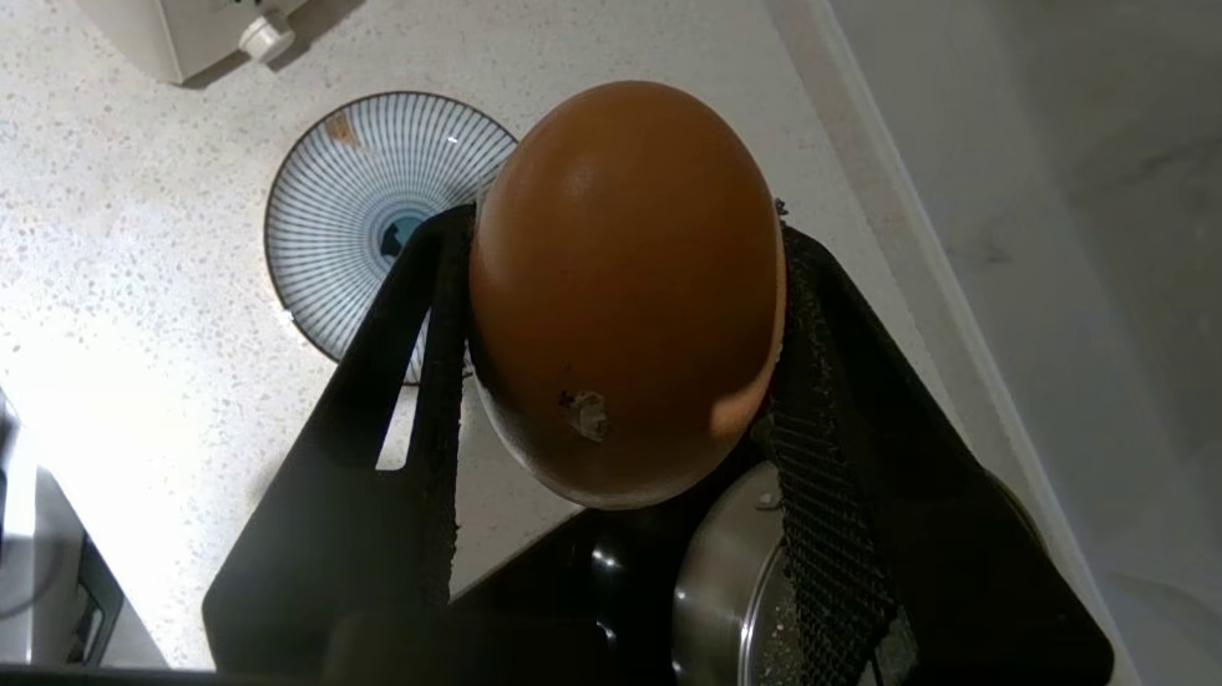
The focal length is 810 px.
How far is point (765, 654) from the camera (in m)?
0.431
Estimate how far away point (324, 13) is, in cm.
48.7
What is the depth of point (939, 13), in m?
0.536
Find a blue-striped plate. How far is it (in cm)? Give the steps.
Pixel: (375, 204)
Opposite edges: (278, 296), (448, 99)
Span in the image = √((448 − 278)² + (296 − 99)²) = 260 px
Actual span ≈ 15.2 cm
Distance from the camera = focal length × actual span / span in the image = 810 × 15.2 / 260 = 47.4 cm
